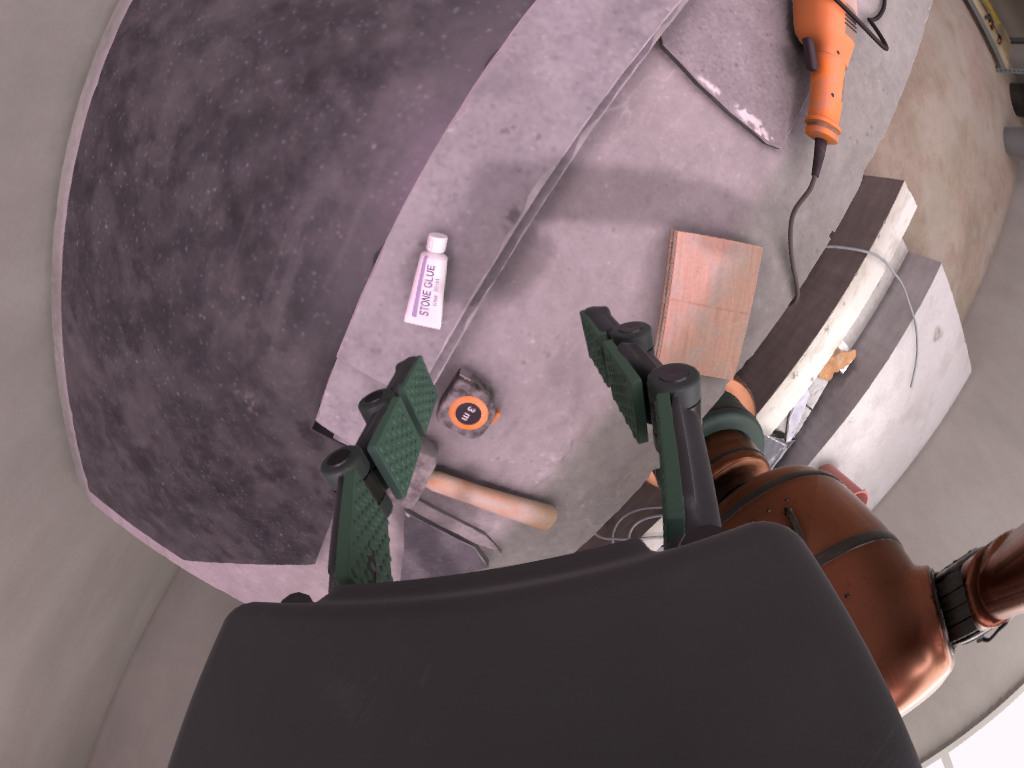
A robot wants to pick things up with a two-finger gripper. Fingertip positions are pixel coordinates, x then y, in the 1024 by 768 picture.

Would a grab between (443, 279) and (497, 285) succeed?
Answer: No

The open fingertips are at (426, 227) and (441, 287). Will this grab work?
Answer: No

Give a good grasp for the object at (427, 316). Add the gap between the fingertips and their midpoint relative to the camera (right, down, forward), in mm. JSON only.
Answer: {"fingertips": [[404, 275], [457, 280]], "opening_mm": 51, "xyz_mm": [-76, -99, 356]}

